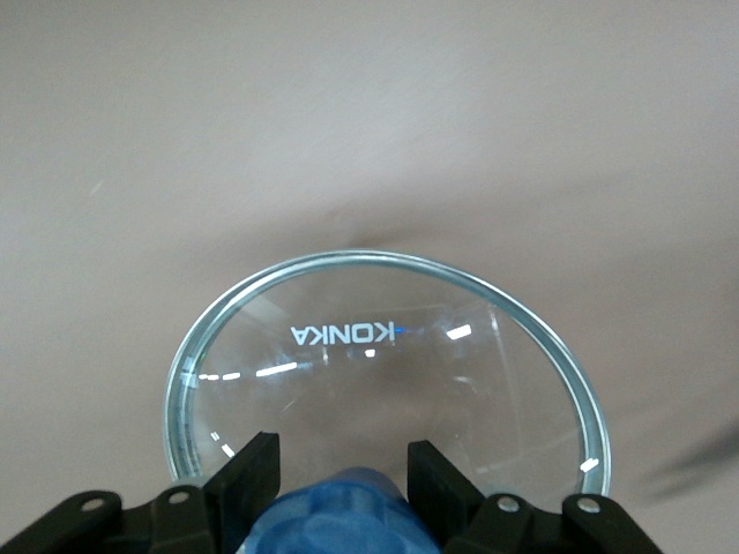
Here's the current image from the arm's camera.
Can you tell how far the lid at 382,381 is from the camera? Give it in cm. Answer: 28.0 cm
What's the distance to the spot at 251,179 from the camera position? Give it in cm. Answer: 28.9 cm
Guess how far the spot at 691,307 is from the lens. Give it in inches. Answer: 12.6 in
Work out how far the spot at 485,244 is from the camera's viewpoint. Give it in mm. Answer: 304 mm
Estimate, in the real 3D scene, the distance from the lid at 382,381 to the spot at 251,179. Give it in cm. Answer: 15.5 cm
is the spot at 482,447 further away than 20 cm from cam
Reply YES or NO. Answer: YES
